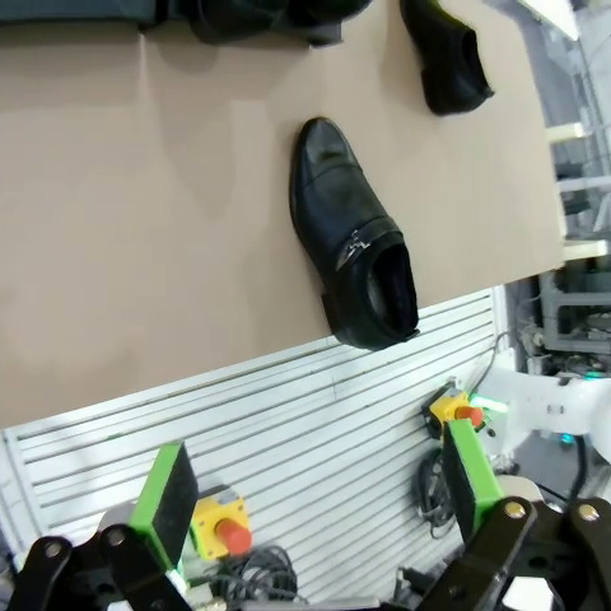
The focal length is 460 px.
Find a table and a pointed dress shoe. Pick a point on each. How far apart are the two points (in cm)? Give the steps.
Table: pixel (94, 255), depth ≈ 38.8 cm
Pointed dress shoe: pixel (354, 234), depth ≈ 48.1 cm
Gap in the image plane ≈ 24.4 cm
Depth gap = 48.1 - 38.8 = 9.3 cm
Distance = √(gap in the image plane² + depth gap²) = √(24.4² + 9.3²) = 26.1 cm
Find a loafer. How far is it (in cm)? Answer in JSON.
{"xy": [448, 57], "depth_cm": 59.5}
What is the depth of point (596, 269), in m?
2.354
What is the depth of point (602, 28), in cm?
294.1
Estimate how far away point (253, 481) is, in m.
0.649
